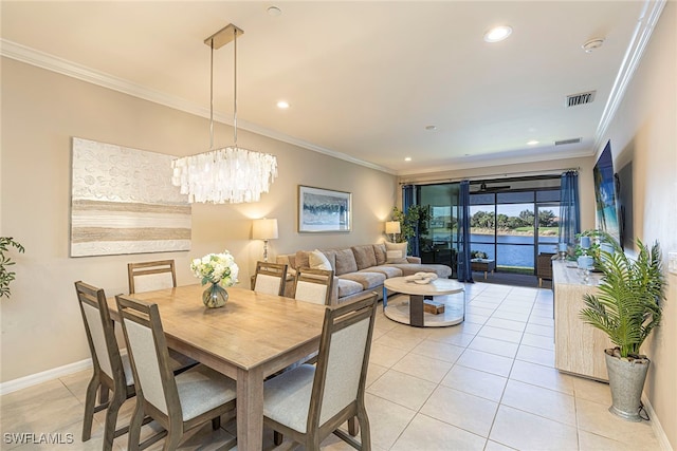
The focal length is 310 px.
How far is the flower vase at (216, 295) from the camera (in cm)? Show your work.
Endpoints: (202, 296), (228, 296)
Actual span ~ 19.4 cm
Span in pixels = 228 - 202 = 26 px
Depth = focal length * actual span / span in pixels = 310 * 19.4 / 26 = 231.3 cm
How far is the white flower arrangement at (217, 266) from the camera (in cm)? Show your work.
Endpoints: (190, 269), (239, 269)
Actual span ~ 35.7 cm
Span in pixels = 239 - 190 = 49 px
Depth = focal length * actual span / span in pixels = 310 * 35.7 / 49 = 225.9 cm
